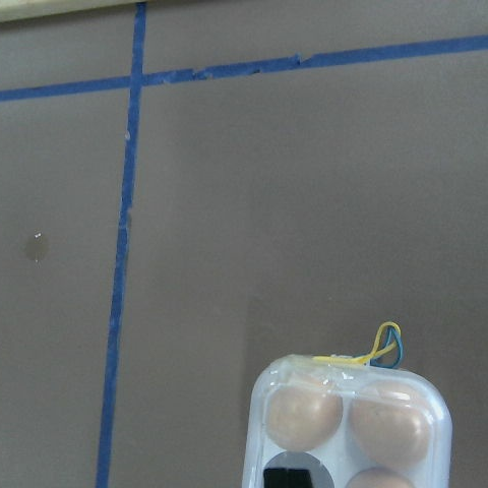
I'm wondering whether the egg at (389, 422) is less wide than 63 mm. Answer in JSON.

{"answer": true}

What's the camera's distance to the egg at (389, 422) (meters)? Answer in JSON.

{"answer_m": 0.235}

